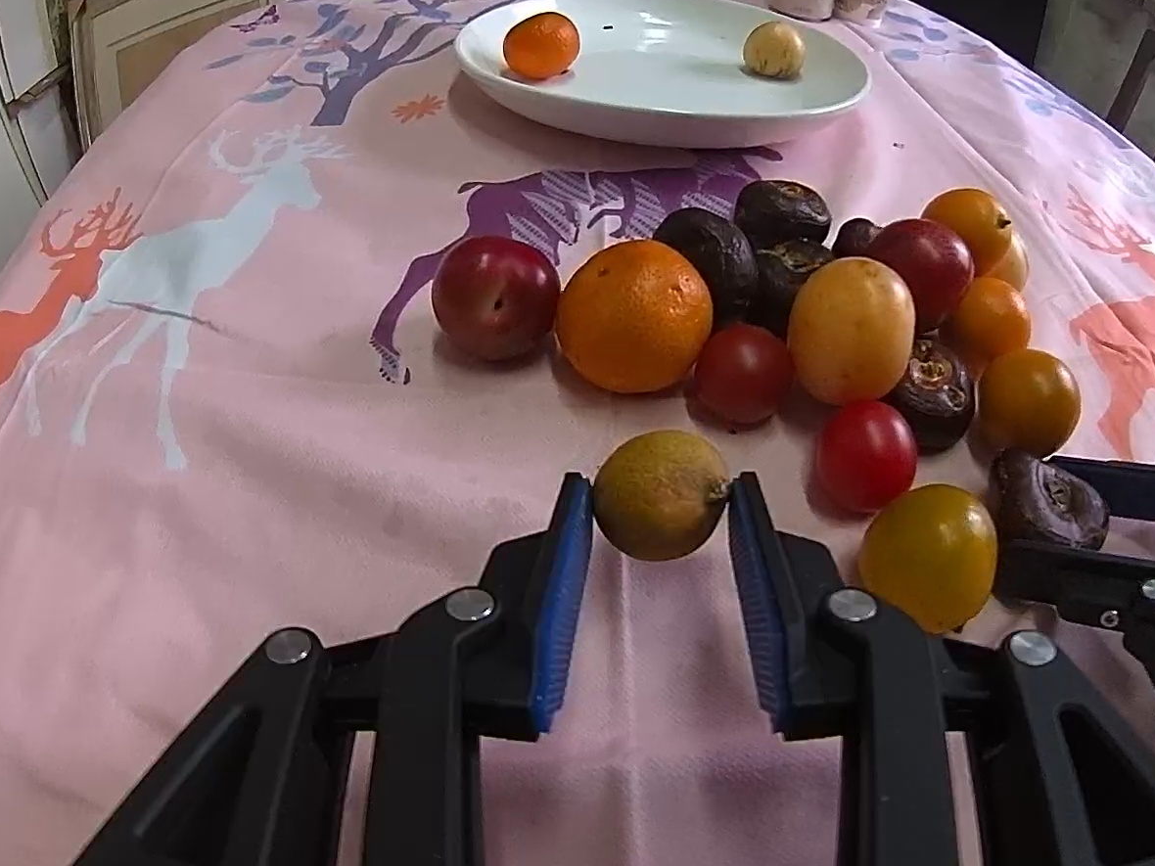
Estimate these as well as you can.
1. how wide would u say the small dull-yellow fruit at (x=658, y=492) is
3cm
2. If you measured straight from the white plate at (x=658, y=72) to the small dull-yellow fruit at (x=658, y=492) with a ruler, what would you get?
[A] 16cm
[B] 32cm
[B]
